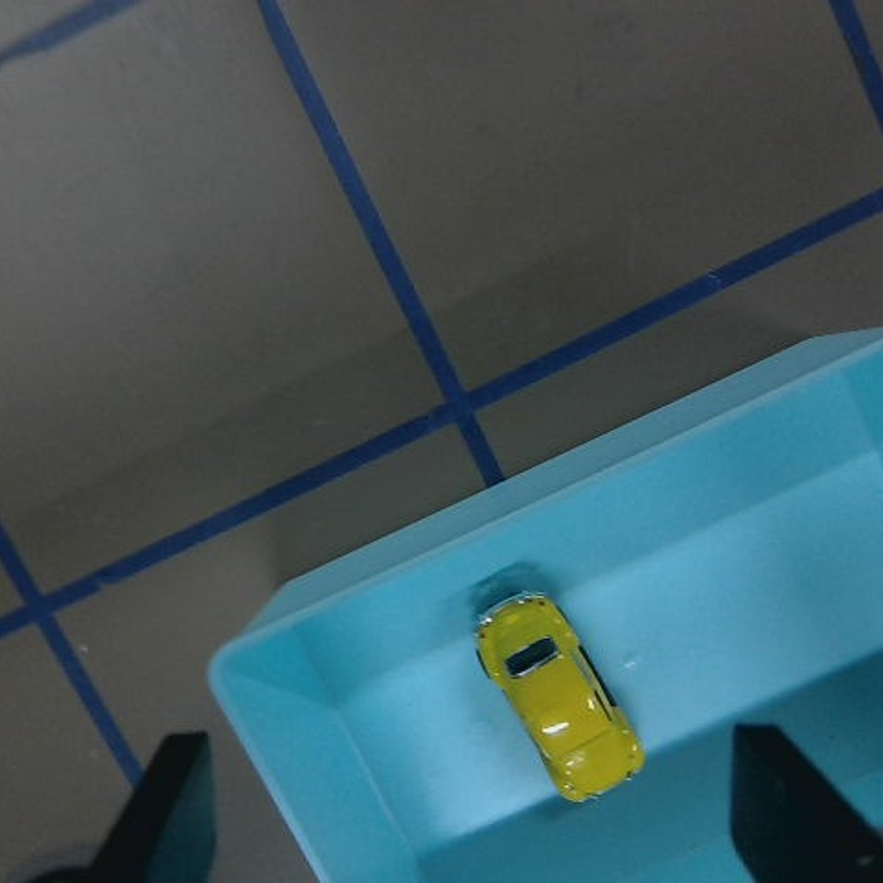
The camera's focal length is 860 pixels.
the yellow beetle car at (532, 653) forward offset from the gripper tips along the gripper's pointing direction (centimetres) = 23.9
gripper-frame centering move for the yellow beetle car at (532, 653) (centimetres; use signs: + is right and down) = 4.9, 7.0
